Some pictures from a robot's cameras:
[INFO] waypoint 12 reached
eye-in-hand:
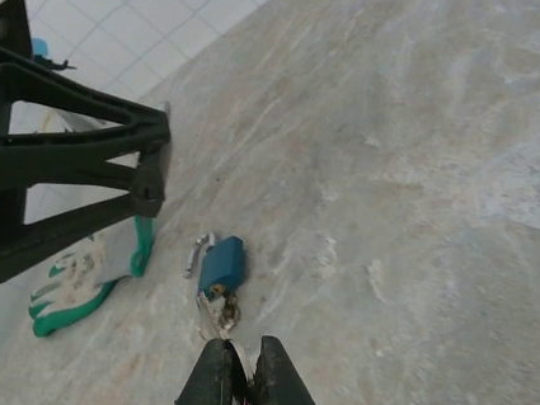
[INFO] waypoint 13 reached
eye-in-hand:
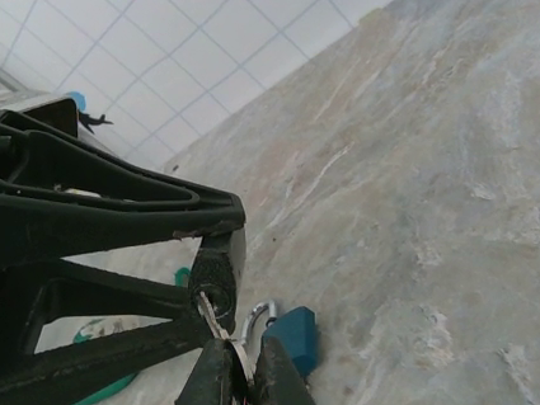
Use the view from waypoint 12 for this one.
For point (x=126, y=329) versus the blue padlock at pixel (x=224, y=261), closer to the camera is the blue padlock at pixel (x=224, y=261).
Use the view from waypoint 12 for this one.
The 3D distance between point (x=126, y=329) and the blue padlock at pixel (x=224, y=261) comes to 14 cm.
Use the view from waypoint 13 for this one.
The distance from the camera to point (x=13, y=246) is 10 cm.
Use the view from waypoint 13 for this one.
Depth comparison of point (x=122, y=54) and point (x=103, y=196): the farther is point (x=122, y=54).
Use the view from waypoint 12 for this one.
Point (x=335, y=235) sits 29 cm from the camera.
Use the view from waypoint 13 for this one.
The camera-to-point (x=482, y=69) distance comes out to 31 cm.
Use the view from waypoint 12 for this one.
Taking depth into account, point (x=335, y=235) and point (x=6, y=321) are 64 cm apart.
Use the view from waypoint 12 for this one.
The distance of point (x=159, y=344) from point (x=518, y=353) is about 25 cm.
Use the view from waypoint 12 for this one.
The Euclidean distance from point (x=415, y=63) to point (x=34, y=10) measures 64 cm.
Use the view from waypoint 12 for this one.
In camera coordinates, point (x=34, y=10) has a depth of 72 cm.
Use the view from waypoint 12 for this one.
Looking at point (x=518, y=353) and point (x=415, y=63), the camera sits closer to point (x=518, y=353).
